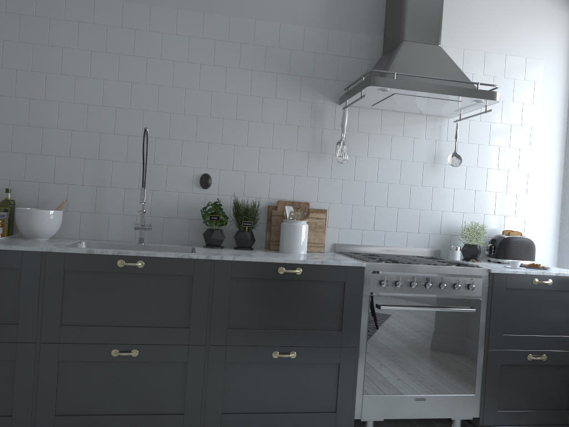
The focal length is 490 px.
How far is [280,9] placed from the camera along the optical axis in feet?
10.7

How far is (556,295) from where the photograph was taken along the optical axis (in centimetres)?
300

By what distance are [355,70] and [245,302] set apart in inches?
69.6

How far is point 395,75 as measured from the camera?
293 centimetres

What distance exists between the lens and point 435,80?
298 cm

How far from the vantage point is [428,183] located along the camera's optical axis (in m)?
3.49

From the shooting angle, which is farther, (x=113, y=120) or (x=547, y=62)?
(x=547, y=62)

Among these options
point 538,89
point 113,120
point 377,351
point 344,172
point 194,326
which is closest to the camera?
point 194,326

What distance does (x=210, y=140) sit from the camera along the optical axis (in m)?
3.20

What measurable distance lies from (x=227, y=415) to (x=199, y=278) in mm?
749

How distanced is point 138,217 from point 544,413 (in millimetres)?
2773

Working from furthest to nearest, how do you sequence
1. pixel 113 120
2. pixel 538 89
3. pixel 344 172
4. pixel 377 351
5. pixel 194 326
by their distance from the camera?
1. pixel 538 89
2. pixel 344 172
3. pixel 113 120
4. pixel 377 351
5. pixel 194 326

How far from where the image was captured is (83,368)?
8.19 ft

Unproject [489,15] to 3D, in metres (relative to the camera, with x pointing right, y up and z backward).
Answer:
(1.48, 1.42, -3.55)

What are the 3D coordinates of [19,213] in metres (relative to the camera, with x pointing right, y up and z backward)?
(-1.48, 0.00, -2.76)

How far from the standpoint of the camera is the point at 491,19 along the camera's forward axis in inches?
140

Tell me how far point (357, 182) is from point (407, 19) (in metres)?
1.08

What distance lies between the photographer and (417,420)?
3183mm

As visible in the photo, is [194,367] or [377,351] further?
[377,351]

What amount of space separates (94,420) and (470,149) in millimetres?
2943

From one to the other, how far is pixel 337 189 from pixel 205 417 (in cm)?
165

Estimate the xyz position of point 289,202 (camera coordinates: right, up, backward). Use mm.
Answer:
(31, 72, -3261)
